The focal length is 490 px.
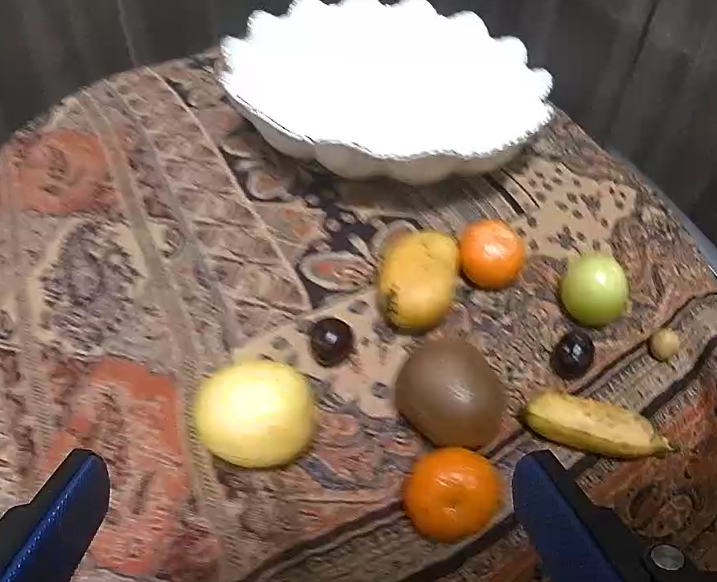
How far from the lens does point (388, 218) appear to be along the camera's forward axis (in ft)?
1.187

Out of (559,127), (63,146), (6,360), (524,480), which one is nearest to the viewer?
(524,480)

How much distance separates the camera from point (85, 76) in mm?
506

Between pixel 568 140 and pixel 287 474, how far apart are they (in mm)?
392

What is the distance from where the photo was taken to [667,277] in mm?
346

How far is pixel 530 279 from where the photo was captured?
33.6 centimetres

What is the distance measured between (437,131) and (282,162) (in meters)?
0.139

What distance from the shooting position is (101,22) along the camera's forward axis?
46.8 cm

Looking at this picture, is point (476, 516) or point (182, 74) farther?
point (182, 74)

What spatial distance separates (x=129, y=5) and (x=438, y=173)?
1.436 feet

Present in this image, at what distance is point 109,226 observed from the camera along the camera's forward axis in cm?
33.8

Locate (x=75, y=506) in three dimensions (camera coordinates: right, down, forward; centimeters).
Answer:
(-5.7, 4.4, 8.1)

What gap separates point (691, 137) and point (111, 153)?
573 mm

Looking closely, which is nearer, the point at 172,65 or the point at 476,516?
the point at 476,516

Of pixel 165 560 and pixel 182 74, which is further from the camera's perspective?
pixel 182 74

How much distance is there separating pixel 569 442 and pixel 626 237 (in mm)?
199

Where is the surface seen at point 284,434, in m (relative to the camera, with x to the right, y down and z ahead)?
(-0.034, 0.068, 0.224)

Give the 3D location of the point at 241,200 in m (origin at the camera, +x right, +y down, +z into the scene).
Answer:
(-0.088, -0.069, 0.363)

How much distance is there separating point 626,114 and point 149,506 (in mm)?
581

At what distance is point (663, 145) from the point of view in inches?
17.84

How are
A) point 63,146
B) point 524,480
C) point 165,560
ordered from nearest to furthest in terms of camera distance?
point 524,480, point 165,560, point 63,146

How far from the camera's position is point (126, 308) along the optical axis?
298mm

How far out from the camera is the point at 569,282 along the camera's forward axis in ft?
1.003
